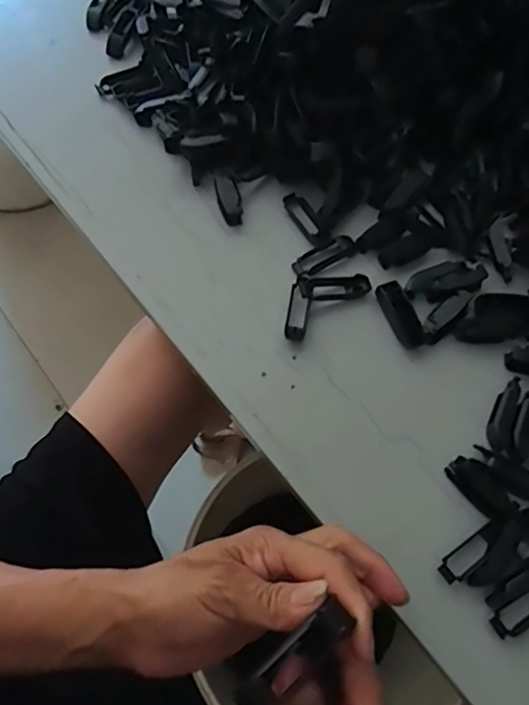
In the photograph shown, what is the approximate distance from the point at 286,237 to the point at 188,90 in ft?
0.525

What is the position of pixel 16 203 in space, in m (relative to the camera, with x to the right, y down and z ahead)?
(-0.512, -0.307, 1.098)

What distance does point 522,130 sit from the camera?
1.516ft

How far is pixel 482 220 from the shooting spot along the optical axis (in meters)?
0.443

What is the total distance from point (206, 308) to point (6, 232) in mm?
864

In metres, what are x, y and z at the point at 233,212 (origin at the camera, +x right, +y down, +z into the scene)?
(-0.025, -0.114, 0.434)

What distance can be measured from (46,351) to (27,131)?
0.596 m

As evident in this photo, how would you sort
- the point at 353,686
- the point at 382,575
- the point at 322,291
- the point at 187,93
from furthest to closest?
the point at 187,93
the point at 322,291
the point at 382,575
the point at 353,686

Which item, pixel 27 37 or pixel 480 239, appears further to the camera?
pixel 27 37

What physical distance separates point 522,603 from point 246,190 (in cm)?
36.8

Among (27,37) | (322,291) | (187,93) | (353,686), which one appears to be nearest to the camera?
(353,686)

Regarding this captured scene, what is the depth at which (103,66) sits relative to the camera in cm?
51.2

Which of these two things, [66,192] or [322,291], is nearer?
[322,291]

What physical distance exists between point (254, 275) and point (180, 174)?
0.124 meters

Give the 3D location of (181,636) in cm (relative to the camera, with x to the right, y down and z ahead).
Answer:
(-4.0, 13.7, 25.7)

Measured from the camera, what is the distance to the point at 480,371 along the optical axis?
0.395 m

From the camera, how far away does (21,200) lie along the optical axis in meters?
1.094

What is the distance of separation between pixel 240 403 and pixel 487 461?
0.576 feet

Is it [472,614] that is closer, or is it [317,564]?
[317,564]

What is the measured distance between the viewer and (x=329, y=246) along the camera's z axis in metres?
0.433

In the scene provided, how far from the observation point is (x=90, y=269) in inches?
40.40

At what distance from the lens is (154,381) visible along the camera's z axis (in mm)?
485

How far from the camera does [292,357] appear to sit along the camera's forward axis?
1.309 feet
